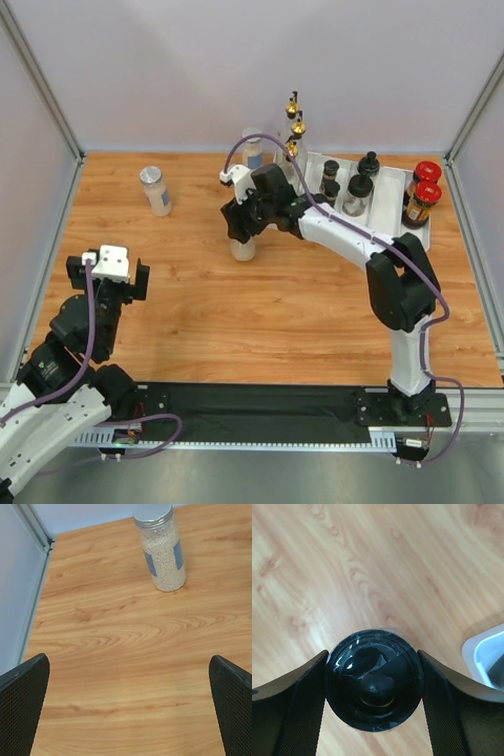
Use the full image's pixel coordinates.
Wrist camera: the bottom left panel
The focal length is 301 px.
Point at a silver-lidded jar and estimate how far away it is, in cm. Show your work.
Pixel: (161, 546)
Edges: (143, 548), (179, 541)
Size in the image = sqrt((179 - 143)**2 + (548 - 541)**2) = 37 px
True size ~ 5.6 cm
Depth = focal length * true size / size in the image = 301 * 5.6 / 37 = 45.6 cm
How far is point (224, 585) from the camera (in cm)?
50.0
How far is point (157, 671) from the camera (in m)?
0.441
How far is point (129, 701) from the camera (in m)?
0.425
